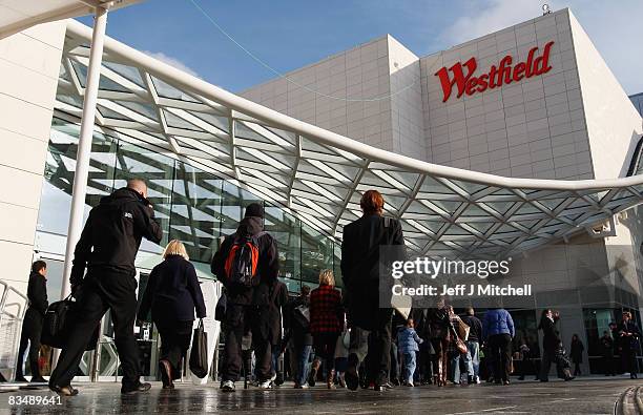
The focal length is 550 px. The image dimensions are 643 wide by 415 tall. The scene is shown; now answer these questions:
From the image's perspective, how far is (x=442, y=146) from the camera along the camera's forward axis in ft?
101

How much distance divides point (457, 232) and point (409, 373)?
44.7 ft

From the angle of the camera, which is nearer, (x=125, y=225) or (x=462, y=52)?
(x=125, y=225)

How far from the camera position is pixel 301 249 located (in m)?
19.9

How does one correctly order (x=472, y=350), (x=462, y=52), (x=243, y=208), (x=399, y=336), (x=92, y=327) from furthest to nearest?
1. (x=462, y=52)
2. (x=243, y=208)
3. (x=472, y=350)
4. (x=399, y=336)
5. (x=92, y=327)

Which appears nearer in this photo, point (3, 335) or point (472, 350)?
point (3, 335)

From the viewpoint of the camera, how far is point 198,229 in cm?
1534

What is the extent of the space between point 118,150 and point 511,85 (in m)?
22.0

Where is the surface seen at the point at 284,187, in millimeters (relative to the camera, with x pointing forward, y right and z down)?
(18500, -1255, -672)

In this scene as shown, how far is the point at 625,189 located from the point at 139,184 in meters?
20.7

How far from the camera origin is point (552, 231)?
78.7ft

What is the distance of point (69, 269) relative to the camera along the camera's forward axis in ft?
19.7

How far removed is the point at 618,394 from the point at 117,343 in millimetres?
3924

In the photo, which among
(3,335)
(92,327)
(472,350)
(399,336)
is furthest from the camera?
(472,350)

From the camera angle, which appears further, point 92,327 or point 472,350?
point 472,350

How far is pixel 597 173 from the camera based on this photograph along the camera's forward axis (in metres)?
25.6

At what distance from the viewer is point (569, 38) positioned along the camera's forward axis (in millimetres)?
27344

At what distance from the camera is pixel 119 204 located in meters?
4.42

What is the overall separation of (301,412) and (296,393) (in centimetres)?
259

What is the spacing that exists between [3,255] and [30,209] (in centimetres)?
66

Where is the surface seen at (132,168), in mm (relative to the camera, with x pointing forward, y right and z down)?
(13945, -4783, -986)

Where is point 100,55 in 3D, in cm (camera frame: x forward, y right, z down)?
(665, -267, -184)

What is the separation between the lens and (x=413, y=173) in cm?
1739
